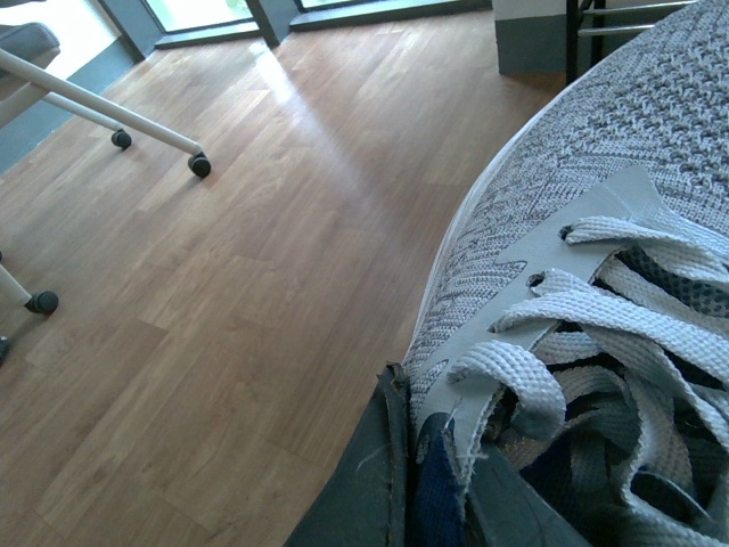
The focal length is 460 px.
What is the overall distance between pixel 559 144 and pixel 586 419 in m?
0.075

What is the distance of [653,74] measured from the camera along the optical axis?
13.1cm

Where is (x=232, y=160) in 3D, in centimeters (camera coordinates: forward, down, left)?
(118.6, -31.3, 34.2)

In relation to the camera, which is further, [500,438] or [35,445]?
[35,445]

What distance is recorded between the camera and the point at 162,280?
949 mm

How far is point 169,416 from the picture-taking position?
716 mm

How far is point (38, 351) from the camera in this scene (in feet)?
3.115

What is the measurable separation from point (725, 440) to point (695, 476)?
0.041 feet

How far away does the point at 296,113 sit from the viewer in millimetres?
1237

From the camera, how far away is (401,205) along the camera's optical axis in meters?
0.828

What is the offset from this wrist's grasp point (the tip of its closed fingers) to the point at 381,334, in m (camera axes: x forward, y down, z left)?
(0.562, 0.058, -0.016)

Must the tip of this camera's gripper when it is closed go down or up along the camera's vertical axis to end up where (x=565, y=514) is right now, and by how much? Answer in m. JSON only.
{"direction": "down", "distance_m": 0.023}

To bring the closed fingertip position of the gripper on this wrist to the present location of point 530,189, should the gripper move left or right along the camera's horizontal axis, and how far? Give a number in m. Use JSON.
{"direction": "right", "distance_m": 0.035}

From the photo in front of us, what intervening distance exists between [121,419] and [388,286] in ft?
1.627

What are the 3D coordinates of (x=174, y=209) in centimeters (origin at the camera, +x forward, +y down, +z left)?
(113.0, -17.7, 47.1)

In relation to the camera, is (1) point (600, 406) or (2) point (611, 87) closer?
(1) point (600, 406)

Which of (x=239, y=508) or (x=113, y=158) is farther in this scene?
(x=113, y=158)

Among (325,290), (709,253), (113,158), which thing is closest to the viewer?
(709,253)

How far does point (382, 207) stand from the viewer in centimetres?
84.3

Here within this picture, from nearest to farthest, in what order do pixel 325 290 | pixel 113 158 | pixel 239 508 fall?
pixel 239 508, pixel 325 290, pixel 113 158

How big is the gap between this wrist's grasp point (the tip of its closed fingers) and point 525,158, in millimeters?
76

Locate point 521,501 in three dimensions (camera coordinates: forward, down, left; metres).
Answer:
(0.062, 0.031, -0.022)

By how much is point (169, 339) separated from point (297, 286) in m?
0.263

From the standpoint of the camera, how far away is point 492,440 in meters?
0.083

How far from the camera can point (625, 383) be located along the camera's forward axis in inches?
3.62

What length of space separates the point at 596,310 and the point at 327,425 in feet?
1.852

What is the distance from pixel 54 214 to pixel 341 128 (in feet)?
3.063
